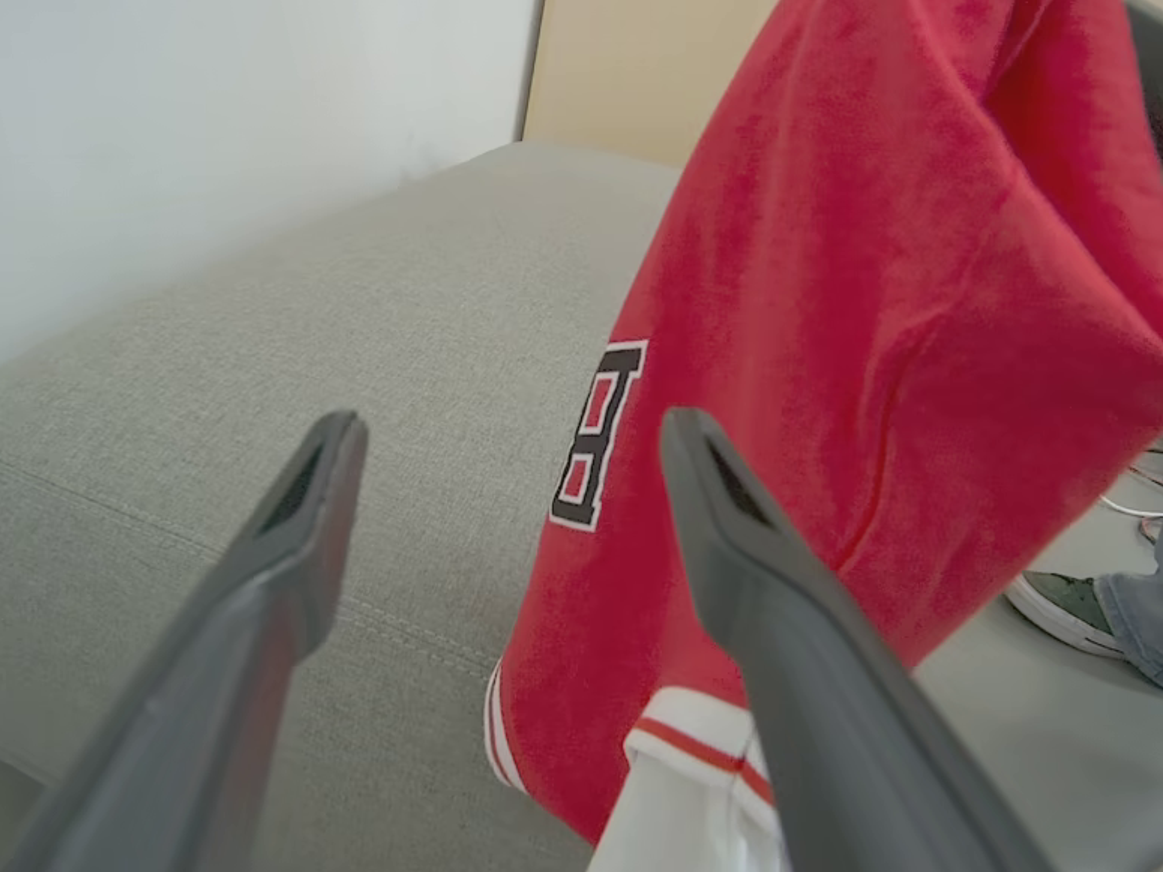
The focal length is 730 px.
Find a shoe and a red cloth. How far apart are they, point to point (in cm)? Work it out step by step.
Shoe: at (1057, 599), depth ~ 83.2 cm
Red cloth: at (910, 302), depth ~ 12.9 cm
Difference in the image plane ~ 64.8 cm
Depth difference = 83.2 - 12.9 = 70.3 cm
Straight-line distance = sqrt(difference in the image plane**2 + depth difference**2) = sqrt(64.8**2 + 70.3**2) = 95.6 cm
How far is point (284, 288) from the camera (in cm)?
53.7
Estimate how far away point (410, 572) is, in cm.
35.1
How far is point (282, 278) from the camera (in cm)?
55.1
